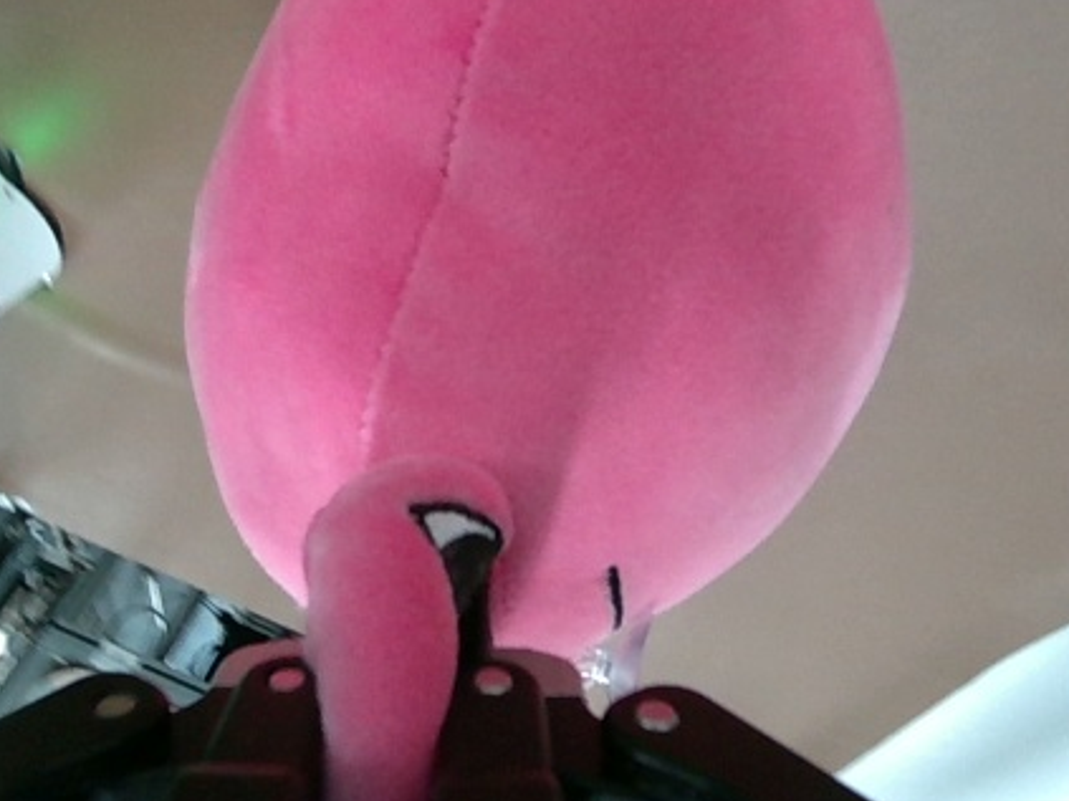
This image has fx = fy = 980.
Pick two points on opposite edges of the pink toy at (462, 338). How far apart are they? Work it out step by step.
Physical size ≈ 12.4 cm
Edge pixels: (202, 411), (905, 215)
Apparent size = √((905 − 202)² + (411 − 215)²) = 730 px
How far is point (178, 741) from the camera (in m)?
0.114
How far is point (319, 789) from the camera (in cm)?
10.5
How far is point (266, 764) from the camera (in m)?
0.099
